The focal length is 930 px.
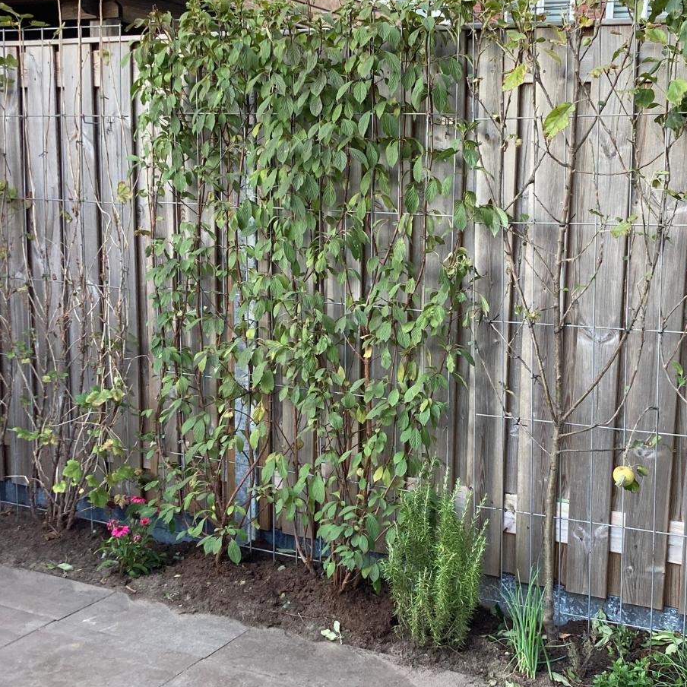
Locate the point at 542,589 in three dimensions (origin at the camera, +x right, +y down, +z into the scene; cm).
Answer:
(74, 91, 342)

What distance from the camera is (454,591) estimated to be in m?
3.22

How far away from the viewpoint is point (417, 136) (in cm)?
342

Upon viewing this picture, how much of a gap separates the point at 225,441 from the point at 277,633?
2.67 feet

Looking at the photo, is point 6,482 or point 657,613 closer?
point 657,613

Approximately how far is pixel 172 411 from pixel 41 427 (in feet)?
2.85

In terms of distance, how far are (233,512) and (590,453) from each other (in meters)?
1.50

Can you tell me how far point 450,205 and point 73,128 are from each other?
186 cm

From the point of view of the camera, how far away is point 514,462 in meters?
3.47

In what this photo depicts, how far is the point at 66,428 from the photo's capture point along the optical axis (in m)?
4.42

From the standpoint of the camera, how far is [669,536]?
321 centimetres

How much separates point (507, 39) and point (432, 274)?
0.88 m

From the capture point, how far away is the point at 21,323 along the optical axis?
4.55m

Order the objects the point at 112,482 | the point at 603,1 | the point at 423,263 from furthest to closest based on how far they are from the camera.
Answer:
the point at 112,482
the point at 423,263
the point at 603,1

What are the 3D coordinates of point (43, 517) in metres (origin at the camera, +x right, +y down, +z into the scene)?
(-1.46, 0.85, 4.54)

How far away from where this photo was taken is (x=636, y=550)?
326 centimetres

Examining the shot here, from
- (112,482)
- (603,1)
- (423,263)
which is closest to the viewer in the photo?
(603,1)

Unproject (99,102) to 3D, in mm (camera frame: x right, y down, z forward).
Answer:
(-1092, -1075, 4139)

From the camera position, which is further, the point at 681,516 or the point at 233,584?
the point at 233,584

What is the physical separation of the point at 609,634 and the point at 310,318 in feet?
5.18

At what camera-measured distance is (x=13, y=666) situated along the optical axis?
10.8ft

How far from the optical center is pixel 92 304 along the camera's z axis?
167 inches
